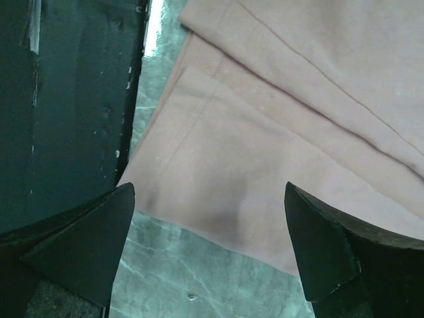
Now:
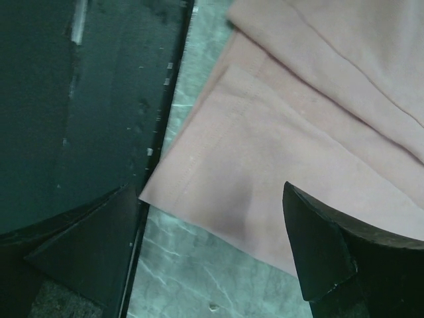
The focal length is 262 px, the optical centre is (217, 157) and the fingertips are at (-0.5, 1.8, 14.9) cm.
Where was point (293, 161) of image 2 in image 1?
[255, 155]
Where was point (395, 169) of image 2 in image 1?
[352, 157]
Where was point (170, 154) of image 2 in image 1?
[137, 154]
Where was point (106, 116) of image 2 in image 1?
[72, 122]
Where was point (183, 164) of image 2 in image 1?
[150, 164]
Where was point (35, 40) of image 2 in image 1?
out of view
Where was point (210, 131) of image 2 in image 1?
[173, 131]
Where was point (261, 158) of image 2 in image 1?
[224, 154]
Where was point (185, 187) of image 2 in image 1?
[154, 185]
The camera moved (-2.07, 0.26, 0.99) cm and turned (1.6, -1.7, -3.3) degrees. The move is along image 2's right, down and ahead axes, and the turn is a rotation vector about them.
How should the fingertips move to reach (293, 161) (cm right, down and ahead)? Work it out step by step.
In image 1: (255, 155)
Lens distortion: small
With the camera's turn undone = (255, 155) rotated by (-1.6, 1.7, 3.3) degrees = (263, 165)
Parallax in x = 263 - 293 = -30 px
Pixels from centre = 263 - 217 = 46 px
Depth = (focal length · move right - pixels from centre · move ahead) / parallax = (262 · (-2.07) - 46 · 0.99) / (-30) = (-542.34 - 45.54) / (-30) = -587.88 / (-30) = 19.6 cm
Right of the camera = (x - centre x) · depth / focal length = (293 - 217) · 19.6 / 262 = 5.7 cm
Down from the camera = (y - centre y) · depth / focal length = (161 - 157) · 19.6 / 262 = 0.3 cm
Offset = (right, down, depth) - fingertips = (5.7, 0.3, 19.6) - (-0.5, 1.8, 14.9) = (6.2, -1.5, 4.7) cm
Would closing now pinch that exact spot? no
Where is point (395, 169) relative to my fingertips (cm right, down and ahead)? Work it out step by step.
In image 1: (352, 157)
Lens distortion: small
With the camera's turn undone = (352, 157) rotated by (-1.6, 1.7, 3.3) degrees = (362, 173)
Parallax in x = 362 - 395 = -33 px
Pixels from centre = 362 - 217 = 145 px
Depth = (focal length · move right - pixels from centre · move ahead) / parallax = (262 · (-2.07) - 145 · 0.99) / (-33) = (-542.34 - 143.55) / (-33) = -685.89 / (-33) = 20.8 cm
Right of the camera ≈ 14.3 cm
Down from the camera ≈ 1.0 cm
Offset = (right, down, depth) - fingertips = (14.3, 1.0, 20.8) - (-0.5, 1.8, 14.9) = (14.8, -0.8, 5.9) cm
Would closing now pinch that exact spot? no
